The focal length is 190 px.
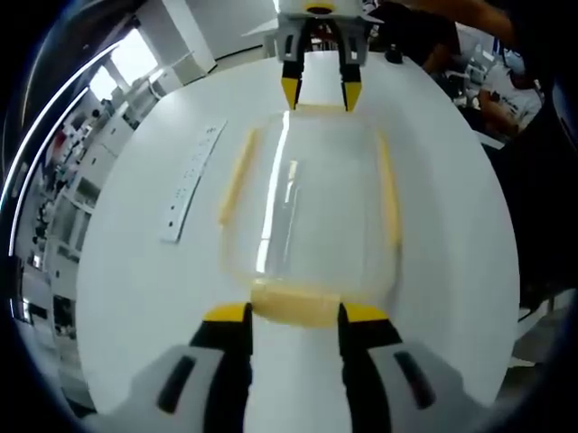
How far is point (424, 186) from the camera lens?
0.221 m

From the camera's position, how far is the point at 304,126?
315mm

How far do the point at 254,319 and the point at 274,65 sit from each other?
713 millimetres

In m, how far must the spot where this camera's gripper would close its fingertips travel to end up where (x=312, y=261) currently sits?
0.094

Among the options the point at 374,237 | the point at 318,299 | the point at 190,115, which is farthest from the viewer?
the point at 190,115

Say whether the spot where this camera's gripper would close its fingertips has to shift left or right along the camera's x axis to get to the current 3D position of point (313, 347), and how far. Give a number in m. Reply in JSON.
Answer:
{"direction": "right", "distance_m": 0.026}

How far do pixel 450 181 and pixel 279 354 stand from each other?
334 millimetres

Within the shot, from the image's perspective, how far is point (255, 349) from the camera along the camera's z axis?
180 mm

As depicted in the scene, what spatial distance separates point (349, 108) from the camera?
19.7 centimetres

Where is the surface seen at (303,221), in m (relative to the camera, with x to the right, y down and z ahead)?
(0.015, 0.007, 0.238)

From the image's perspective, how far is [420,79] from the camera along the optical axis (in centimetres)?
34.8

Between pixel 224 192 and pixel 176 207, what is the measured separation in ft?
0.340

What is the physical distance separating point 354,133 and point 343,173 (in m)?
0.092

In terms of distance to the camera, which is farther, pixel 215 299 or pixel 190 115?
pixel 190 115

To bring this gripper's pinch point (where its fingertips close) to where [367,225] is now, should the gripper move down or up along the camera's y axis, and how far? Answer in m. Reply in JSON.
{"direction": "up", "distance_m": 0.039}

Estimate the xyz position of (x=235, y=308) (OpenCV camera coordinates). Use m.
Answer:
(-0.033, 0.054, 0.097)

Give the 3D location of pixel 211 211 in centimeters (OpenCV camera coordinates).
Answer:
(-12.4, -0.7, 27.5)

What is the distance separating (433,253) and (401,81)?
0.451 meters

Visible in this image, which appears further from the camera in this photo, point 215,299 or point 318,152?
point 318,152

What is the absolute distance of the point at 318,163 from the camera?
0.272 meters

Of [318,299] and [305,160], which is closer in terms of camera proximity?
[318,299]

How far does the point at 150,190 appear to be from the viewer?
0.345 m

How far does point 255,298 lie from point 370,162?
237mm

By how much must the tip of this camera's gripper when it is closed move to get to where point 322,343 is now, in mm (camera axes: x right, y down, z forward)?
(36, 88, 47)

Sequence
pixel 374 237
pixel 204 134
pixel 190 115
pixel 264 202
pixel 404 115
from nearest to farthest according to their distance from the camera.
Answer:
pixel 374 237, pixel 264 202, pixel 404 115, pixel 204 134, pixel 190 115

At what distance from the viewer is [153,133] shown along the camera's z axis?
496 mm

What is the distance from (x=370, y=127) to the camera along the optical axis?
28.7cm
